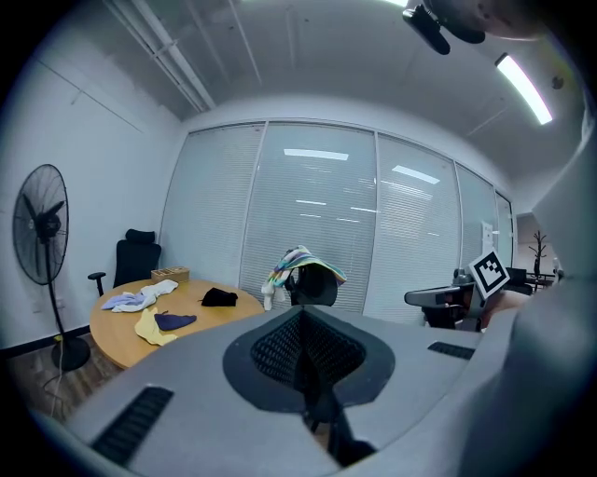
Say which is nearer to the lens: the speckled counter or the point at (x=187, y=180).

There isn't a speckled counter in this view.

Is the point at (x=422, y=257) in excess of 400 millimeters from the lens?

Yep

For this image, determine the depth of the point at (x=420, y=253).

1028 millimeters

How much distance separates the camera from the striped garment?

475 millimeters

